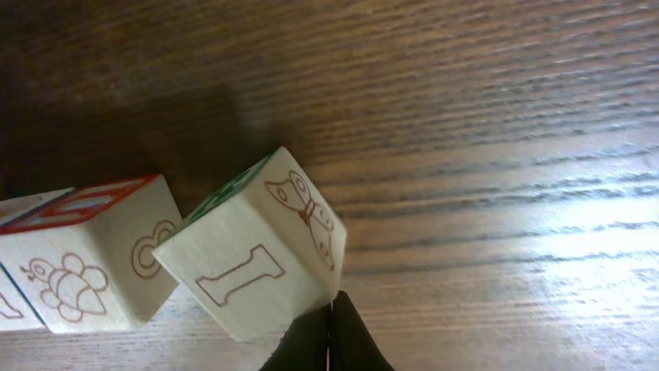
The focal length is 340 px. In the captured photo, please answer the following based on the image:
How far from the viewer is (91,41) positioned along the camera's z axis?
8.6 cm

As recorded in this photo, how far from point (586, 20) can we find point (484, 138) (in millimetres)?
31

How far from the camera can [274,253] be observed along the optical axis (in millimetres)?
69

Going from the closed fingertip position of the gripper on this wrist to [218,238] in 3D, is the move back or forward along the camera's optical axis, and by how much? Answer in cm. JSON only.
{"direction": "back", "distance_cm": 2.6}

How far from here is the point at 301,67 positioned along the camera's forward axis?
0.082m

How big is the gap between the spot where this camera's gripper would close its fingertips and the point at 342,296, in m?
0.010

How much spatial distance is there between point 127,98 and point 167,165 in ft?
0.068

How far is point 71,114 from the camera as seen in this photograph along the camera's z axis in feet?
0.313

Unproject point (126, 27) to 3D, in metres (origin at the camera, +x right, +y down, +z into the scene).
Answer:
(-0.051, -0.040, 0.083)

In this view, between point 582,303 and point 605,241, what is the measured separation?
21 millimetres

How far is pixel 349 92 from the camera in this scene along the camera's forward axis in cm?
8.2

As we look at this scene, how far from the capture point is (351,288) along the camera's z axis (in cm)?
10.6

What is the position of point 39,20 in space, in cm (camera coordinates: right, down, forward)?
(-7.4, -4.2, 8.6)

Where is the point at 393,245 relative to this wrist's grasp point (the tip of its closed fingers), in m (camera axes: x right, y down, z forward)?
(0.020, -0.017, 0.003)

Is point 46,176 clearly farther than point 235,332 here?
Yes

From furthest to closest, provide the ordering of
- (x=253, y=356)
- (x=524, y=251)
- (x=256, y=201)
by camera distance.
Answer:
1. (x=253, y=356)
2. (x=524, y=251)
3. (x=256, y=201)

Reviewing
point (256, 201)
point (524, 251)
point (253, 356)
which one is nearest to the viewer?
point (256, 201)

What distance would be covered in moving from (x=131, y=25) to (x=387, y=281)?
0.099 m

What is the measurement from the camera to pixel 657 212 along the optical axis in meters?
0.083

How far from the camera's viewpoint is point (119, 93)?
9.1 centimetres

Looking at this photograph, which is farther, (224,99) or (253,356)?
(253,356)

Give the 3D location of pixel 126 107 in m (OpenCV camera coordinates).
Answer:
(-0.056, -0.021, 0.092)

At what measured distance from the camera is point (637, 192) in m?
0.082

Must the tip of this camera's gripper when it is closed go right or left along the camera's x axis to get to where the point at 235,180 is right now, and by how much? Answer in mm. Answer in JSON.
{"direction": "left", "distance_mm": 24}

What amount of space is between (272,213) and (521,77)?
6.4 centimetres

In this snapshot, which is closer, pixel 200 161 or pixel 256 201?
pixel 256 201

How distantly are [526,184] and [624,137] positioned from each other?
2.3 cm
